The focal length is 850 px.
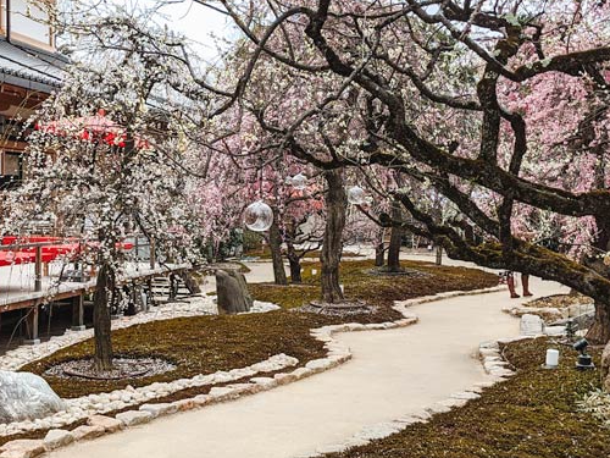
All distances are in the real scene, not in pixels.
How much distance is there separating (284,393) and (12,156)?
33.4ft

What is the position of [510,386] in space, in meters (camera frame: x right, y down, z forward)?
(2.16, 1.68, 9.31)

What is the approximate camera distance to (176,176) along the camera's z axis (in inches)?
383

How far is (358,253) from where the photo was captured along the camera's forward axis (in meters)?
32.1

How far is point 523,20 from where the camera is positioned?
207 inches

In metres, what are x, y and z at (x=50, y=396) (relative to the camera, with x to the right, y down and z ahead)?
(-2.33, 1.54, 7.54)

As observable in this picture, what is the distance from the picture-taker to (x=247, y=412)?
314 inches

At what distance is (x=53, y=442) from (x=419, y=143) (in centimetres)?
363

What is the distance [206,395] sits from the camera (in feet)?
27.2

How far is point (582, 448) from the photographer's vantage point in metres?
6.84

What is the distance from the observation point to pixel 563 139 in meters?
10.2

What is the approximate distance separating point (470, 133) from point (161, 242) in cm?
662

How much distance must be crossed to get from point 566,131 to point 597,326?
292 centimetres

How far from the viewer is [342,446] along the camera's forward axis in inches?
264

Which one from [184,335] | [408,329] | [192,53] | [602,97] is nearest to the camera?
[602,97]

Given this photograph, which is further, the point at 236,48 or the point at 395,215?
the point at 236,48

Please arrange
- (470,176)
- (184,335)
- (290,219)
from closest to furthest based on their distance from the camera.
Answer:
(470,176)
(184,335)
(290,219)

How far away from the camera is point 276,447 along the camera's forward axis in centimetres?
678

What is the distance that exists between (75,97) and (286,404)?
3.96 meters

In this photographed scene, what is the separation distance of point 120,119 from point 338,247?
7529 millimetres

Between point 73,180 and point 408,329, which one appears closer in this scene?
point 73,180

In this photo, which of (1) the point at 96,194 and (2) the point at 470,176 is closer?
(2) the point at 470,176

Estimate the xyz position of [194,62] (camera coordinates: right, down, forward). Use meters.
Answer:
(-1.50, -2.24, 11.35)
